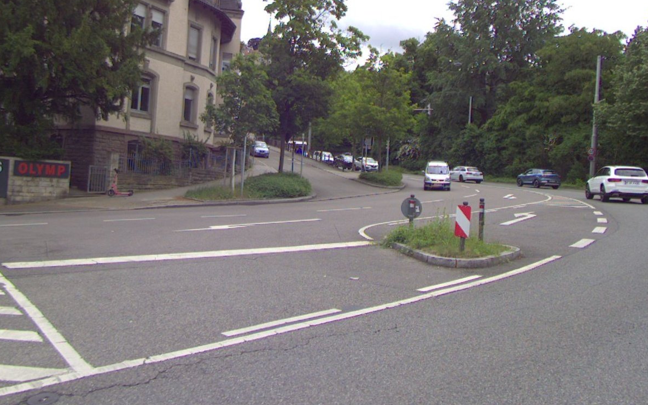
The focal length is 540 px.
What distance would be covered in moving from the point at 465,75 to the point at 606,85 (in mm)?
21355

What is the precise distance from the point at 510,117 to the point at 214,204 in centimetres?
4753

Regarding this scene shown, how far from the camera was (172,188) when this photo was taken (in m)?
25.1

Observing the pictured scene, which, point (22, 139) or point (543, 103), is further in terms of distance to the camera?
point (543, 103)

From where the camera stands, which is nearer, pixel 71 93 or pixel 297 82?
pixel 71 93

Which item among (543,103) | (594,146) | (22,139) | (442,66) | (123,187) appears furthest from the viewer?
(442,66)

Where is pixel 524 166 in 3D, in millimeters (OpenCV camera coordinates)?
(19560, -3532, 55640)

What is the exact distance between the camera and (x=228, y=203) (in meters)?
20.1

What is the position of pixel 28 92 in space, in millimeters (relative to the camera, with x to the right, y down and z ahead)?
(-12148, -4316, 20681)

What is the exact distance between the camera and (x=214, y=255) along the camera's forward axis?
8911mm

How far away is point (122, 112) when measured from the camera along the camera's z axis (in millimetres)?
23588

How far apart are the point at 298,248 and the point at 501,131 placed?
56.0 metres

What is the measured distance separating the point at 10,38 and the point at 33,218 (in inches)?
296

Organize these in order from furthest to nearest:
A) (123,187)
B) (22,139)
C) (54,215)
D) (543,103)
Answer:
(543,103) → (123,187) → (22,139) → (54,215)

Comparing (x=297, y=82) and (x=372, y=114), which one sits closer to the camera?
(x=297, y=82)

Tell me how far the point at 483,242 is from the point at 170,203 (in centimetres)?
1358

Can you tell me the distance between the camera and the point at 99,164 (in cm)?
2548

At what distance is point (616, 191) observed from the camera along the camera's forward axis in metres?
25.4

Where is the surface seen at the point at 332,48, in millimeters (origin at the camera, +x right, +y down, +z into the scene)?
(425, -8025, 28899)

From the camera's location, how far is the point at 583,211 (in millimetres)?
18053

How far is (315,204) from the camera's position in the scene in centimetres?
1977

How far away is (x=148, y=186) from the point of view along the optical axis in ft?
84.2

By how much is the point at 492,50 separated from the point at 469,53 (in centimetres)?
541
